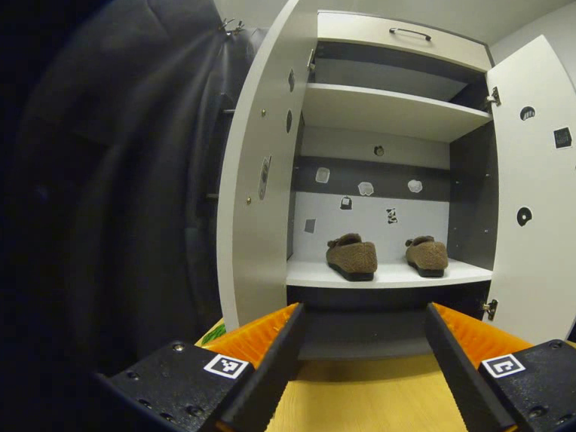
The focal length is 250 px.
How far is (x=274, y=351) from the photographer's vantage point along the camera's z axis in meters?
0.096

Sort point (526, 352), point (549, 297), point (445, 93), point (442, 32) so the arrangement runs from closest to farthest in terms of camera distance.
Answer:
1. point (526, 352)
2. point (549, 297)
3. point (442, 32)
4. point (445, 93)

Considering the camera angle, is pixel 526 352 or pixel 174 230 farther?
pixel 174 230

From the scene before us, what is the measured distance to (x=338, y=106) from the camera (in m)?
0.520

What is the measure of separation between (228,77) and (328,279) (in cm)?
86.9

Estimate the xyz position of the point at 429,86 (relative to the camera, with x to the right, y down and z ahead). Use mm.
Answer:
(384, -442, 523)

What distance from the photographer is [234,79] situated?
2.546 feet

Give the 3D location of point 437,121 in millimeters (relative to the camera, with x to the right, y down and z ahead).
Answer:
(366, -279, 483)

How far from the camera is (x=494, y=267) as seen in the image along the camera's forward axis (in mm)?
363

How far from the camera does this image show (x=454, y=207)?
588mm

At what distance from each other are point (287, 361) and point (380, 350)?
1.531 ft

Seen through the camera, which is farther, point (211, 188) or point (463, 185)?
point (211, 188)

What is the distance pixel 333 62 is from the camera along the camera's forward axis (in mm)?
515

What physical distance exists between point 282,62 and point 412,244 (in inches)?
20.08

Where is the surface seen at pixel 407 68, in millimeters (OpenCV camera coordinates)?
(279, -447, 464)

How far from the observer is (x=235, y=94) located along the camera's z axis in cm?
77.6

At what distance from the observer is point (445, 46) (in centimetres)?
36.8

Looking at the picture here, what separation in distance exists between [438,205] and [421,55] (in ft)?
1.681

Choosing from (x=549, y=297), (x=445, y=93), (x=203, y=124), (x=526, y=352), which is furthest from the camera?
(x=203, y=124)

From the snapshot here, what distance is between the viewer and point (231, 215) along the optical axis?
0.192 m

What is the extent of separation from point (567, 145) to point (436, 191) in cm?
48.1

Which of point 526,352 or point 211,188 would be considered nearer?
point 526,352

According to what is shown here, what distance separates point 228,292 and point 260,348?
101 millimetres
